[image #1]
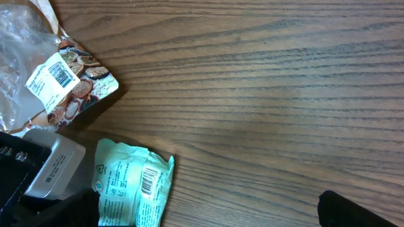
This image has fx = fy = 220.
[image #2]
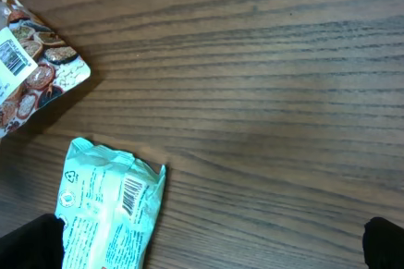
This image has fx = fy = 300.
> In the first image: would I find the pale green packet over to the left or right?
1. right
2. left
2.
